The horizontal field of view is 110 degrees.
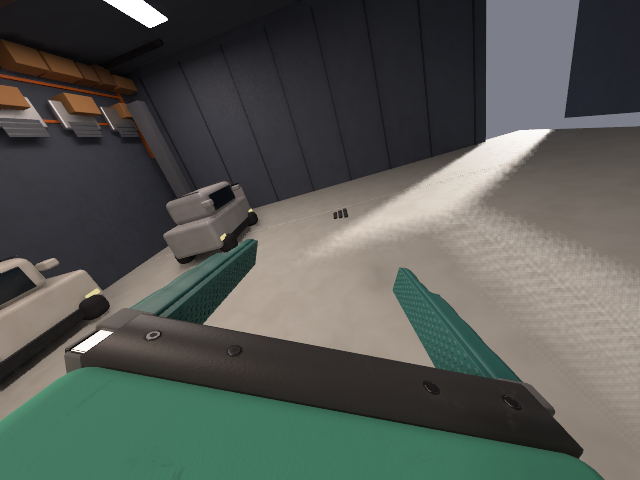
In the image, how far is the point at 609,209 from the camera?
2287 mm

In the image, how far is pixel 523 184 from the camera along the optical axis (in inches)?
132.78

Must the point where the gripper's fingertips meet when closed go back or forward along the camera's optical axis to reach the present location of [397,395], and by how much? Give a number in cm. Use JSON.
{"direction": "back", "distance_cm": 14.5}

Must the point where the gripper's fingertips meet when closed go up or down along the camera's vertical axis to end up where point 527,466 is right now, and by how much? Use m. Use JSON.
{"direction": "down", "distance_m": 0.026}

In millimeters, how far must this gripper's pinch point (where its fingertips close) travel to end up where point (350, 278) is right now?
2361

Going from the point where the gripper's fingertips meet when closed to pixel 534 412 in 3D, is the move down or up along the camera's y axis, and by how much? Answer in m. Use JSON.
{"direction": "down", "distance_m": 0.026}

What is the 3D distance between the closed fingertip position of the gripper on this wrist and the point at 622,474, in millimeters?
1587

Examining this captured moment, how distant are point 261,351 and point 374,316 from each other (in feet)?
6.60

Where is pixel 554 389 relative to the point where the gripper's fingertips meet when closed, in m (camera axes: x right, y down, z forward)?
(1.185, 0.735, 0.942)

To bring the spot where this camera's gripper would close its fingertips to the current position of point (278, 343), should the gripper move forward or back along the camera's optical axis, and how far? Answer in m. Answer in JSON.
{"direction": "back", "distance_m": 0.135}

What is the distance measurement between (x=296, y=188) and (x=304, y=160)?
922 mm

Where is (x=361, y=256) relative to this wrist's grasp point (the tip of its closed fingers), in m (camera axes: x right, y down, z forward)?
(0.519, 0.185, 2.656)

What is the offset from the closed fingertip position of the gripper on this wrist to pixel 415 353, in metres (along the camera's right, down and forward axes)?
(0.639, 0.742, 1.320)

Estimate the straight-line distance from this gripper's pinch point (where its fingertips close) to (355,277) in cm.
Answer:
235.7

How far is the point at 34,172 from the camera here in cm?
399.9

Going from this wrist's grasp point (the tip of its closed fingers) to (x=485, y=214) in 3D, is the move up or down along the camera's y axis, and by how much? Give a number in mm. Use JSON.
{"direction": "up", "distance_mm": 351}

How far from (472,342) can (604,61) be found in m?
9.38

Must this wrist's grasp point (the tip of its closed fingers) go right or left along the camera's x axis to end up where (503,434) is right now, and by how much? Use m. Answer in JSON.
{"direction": "right", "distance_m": 0.040}

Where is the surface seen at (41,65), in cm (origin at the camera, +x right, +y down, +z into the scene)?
(-519.1, -325.3, 421.9)

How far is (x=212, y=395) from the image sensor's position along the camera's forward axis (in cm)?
5.2
